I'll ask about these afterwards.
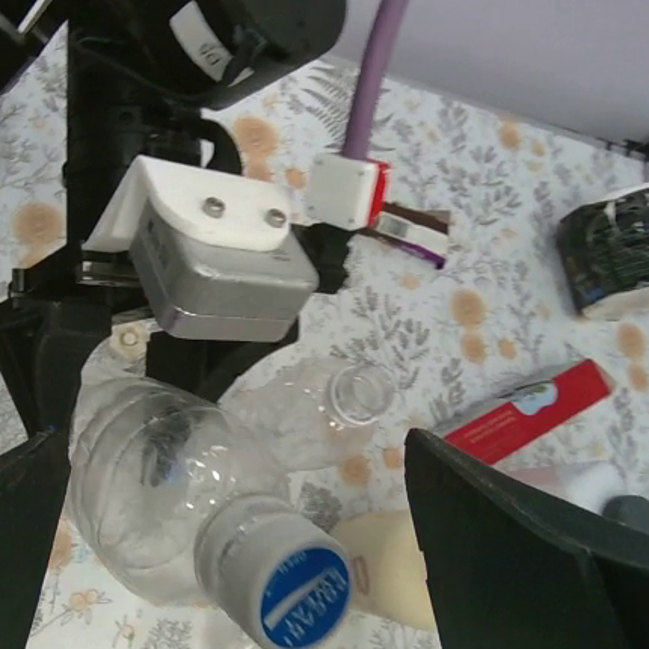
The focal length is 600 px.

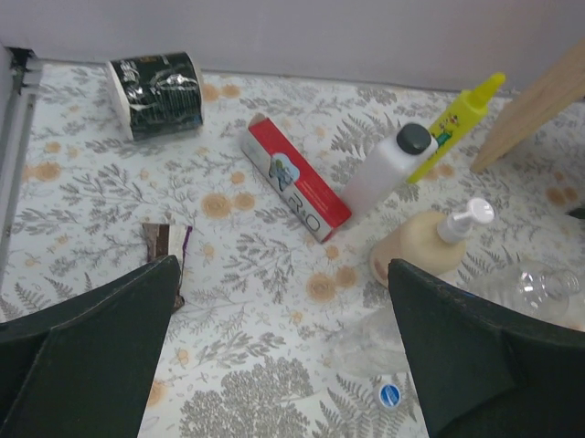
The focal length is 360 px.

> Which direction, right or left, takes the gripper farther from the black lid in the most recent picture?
Left.
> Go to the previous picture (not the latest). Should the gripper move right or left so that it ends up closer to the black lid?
Right.
